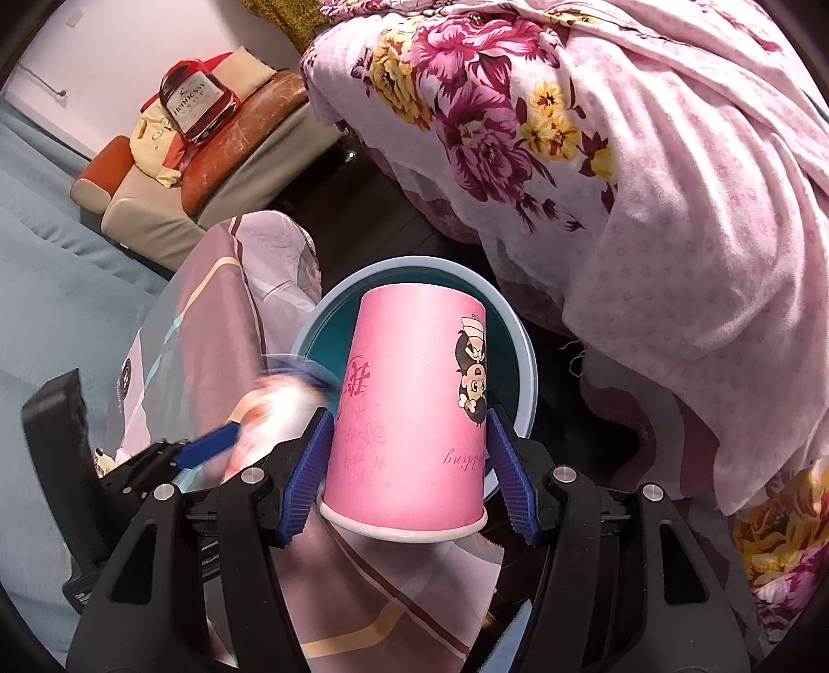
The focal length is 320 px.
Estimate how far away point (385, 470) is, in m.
0.09
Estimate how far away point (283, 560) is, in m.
0.18
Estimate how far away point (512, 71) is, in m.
0.15
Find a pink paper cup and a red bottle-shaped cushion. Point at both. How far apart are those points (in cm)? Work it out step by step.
Pink paper cup: at (410, 430), depth ≈ 9.3 cm
Red bottle-shaped cushion: at (197, 101), depth ≈ 80.1 cm
Difference in the image plane ≈ 129.1 cm
Depth difference = 80.1 − 9.3 = 70.8 cm
Straight-line distance = √(difference in the image plane² + depth difference²) = √(129.1² + 70.8²) = 147.2 cm
